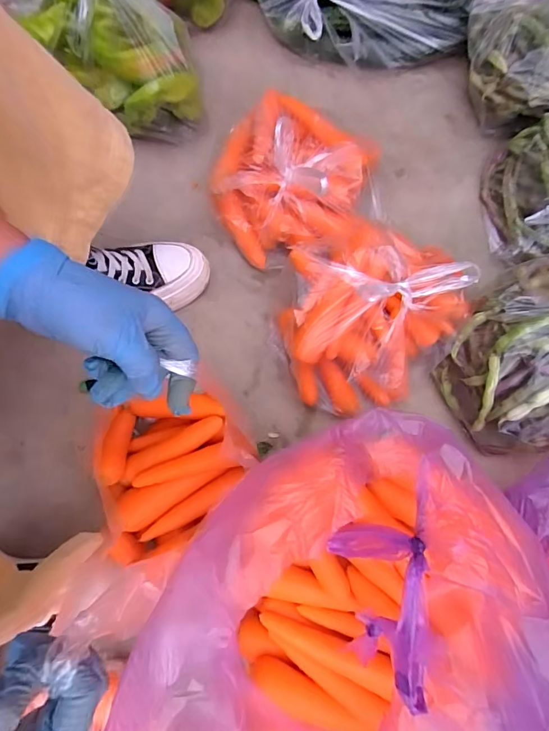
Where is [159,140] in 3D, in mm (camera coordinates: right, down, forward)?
(-184, -360, 715)

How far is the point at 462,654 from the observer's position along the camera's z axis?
0.963 feet

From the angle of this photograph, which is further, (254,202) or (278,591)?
(254,202)

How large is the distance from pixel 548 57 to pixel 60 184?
64.5cm

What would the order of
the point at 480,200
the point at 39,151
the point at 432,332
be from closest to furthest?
the point at 39,151 → the point at 432,332 → the point at 480,200

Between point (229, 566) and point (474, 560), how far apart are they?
0.154 m

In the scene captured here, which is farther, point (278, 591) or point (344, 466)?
point (278, 591)

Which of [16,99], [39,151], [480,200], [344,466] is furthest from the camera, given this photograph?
[480,200]

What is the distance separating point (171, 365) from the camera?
11.78 inches

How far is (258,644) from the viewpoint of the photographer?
43.4cm

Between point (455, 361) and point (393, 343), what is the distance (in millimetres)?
99

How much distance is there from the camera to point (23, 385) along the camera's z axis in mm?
615

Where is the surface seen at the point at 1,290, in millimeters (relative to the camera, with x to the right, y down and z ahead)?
(-149, -41, 245)

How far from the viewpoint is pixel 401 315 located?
1.768 ft

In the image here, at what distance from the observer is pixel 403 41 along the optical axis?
0.739 meters

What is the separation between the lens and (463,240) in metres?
0.677

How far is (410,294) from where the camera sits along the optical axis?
0.526 metres

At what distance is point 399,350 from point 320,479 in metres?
0.289

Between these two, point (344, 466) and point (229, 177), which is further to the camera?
point (229, 177)

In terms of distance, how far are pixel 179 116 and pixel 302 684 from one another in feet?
2.477

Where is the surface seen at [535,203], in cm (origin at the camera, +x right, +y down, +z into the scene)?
(37.3, -23.2, 64.0)

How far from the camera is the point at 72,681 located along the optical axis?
0.869 ft

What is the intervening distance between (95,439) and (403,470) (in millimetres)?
431
